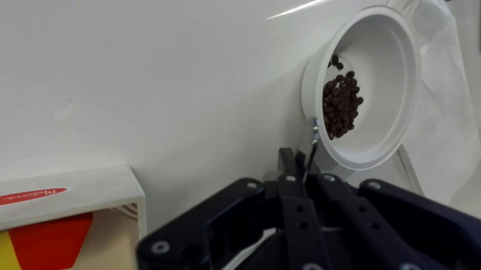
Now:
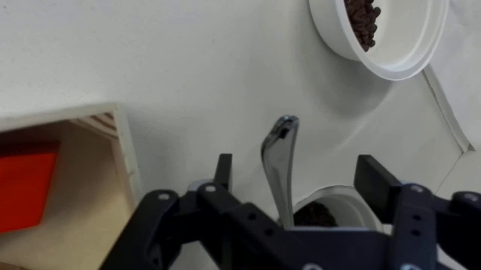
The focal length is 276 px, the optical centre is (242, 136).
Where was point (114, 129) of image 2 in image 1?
[136, 214]
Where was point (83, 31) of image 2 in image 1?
[121, 116]
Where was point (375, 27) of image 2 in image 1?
[356, 113]
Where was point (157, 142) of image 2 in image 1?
[161, 198]
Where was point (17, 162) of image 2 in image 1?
[65, 225]
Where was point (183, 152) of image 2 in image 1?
[180, 206]
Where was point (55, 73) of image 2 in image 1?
[95, 146]
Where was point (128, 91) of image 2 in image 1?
[146, 159]
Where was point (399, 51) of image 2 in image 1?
[371, 140]
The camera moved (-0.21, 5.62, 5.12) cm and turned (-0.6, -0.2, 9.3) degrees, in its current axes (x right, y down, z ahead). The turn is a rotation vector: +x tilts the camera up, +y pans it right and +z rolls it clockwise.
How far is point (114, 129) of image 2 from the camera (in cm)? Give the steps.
Match in image 1: (136, 214)
Lens distortion: small
Without the rotation = (136, 214) rotated by (0.6, 0.2, -9.3) degrees = (151, 227)
Shift in y = 227 - 129 = 98 px
Pixels from centre = 227 - 136 = 91 px
Depth = (focal length * move down - pixels from centre * move ahead) / shift = (276 * 5.62 - 91 * 5.12) / 98 = (1551.12 - 465.92) / 98 = 1085.2 / 98 = 11.1 cm
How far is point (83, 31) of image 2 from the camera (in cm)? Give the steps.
Match in image 1: (121, 116)
Lens distortion: small
Without the rotation = (121, 116) rotated by (0.6, 0.2, -9.3) degrees = (120, 133)
Shift in y = 133 - 31 = 102 px
Pixels from centre = 133 - 136 = -3 px
Depth = (focal length * move down - pixels from centre * move ahead) / shift = (276 * 5.62 - (-3) * 5.12) / 102 = (1551.12 - (-15.36)) / 102 = 1566.48 / 102 = 15.4 cm
